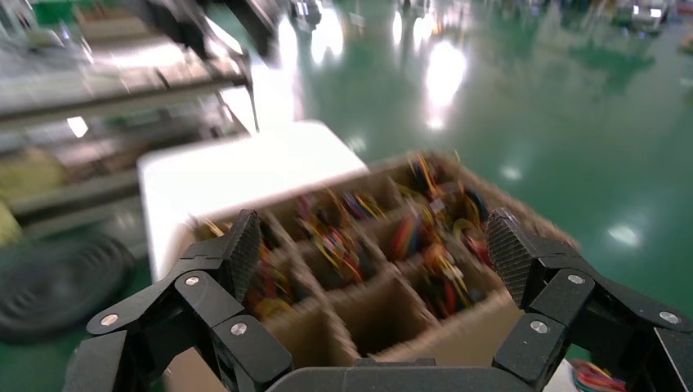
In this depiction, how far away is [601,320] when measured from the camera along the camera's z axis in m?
0.091

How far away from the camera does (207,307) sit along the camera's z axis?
0.087m

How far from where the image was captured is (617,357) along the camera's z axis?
9.1 centimetres

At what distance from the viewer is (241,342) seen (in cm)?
7.6

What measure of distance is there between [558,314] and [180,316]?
0.094 meters

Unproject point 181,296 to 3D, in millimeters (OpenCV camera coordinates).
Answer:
(-44, 25, 93)

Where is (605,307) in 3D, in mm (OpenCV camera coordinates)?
(68, 29, 94)

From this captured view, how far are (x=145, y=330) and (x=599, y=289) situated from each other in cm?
11.9

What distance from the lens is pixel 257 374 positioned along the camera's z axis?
0.069 meters

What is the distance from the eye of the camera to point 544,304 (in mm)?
85

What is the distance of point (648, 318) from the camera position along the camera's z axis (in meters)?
0.084

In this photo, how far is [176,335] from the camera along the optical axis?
0.095 metres

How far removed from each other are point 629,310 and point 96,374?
4.75 inches

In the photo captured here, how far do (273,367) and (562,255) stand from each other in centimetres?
9.2

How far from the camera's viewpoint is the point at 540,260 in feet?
0.351

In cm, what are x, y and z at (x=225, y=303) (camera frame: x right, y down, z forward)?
(-3.1, 2.6, 8.9)
